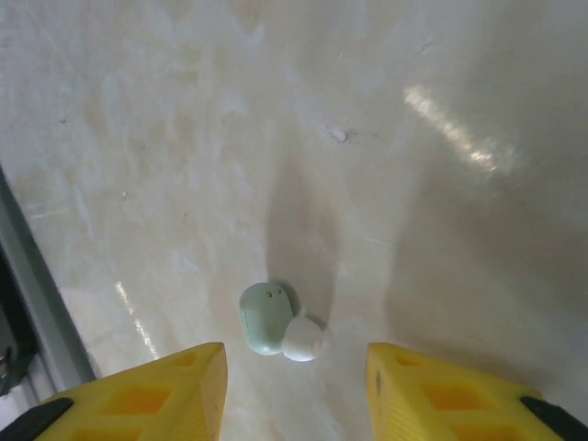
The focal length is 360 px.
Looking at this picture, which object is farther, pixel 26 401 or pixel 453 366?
pixel 26 401

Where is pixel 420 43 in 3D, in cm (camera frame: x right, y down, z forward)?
(3.1, -4.4, 8.7)

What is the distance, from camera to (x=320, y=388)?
0.110 meters

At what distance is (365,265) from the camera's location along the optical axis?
9.9 cm

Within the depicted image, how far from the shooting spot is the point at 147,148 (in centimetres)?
14.9

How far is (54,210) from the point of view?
201 mm

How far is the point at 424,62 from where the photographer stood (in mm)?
86

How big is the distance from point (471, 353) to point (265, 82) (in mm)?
95

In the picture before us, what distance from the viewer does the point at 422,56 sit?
0.087 m

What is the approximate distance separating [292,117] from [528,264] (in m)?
0.072

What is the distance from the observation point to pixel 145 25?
0.145m

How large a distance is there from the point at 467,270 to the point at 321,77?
2.54 inches

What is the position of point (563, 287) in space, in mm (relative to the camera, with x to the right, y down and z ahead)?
(56, 13, 74)

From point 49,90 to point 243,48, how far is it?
0.460 ft

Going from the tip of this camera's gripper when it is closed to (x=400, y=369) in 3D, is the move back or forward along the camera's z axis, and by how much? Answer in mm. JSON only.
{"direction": "back", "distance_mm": 19}

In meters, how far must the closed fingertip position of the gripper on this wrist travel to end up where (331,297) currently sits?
0.021

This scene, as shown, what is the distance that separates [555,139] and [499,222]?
0.020m

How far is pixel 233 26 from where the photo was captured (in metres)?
0.119

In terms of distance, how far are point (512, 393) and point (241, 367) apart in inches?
3.49

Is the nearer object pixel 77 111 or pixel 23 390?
pixel 77 111

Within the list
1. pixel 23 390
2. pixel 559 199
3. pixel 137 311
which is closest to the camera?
pixel 559 199

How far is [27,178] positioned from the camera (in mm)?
218

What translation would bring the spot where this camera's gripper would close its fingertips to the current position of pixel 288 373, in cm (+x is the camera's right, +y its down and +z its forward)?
(-0.2, 1.3, 2.3)

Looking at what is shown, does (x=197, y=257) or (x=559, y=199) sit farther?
(x=197, y=257)

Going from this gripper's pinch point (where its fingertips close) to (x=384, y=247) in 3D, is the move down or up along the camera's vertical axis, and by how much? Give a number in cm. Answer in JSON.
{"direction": "up", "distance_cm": 2.9}

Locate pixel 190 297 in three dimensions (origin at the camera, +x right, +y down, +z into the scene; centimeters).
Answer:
(-4.0, 2.8, 14.1)

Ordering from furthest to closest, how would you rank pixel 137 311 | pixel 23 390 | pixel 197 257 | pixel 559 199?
pixel 23 390, pixel 137 311, pixel 197 257, pixel 559 199
